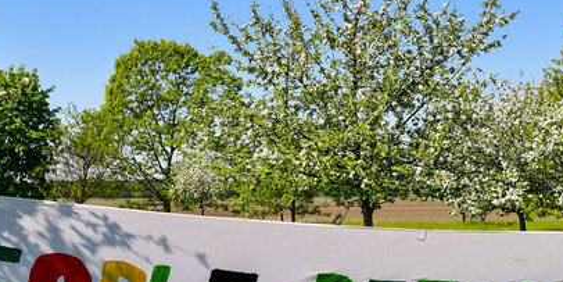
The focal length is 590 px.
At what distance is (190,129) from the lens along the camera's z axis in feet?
46.6

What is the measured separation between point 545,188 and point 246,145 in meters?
11.1

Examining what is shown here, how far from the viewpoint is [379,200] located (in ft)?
38.4

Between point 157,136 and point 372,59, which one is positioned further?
point 157,136

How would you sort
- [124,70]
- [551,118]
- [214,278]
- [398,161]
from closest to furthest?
[214,278] < [398,161] < [551,118] < [124,70]

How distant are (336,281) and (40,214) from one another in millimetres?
2598

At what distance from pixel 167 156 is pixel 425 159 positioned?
73.8 ft

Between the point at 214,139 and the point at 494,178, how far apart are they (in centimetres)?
658

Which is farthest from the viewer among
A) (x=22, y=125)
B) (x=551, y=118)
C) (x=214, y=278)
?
(x=22, y=125)

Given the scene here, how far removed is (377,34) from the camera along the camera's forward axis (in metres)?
11.8

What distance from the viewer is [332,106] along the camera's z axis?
38.5 feet

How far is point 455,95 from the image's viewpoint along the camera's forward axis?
1134 cm

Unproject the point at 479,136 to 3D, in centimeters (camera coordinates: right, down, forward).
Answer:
(429, -9, 1242)

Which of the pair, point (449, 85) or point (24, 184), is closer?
point (449, 85)

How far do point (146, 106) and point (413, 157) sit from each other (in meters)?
22.9

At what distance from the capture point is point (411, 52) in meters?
12.0

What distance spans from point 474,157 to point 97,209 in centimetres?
929

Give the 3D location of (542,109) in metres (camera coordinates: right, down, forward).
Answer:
(9.30, -1.14, 20.16)

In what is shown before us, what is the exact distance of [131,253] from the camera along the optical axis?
521 cm

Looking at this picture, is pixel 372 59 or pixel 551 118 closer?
pixel 372 59

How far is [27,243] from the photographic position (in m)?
5.24

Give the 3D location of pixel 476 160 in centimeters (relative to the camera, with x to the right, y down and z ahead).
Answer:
(431, 43, 1265)

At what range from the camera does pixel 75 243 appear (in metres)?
5.23
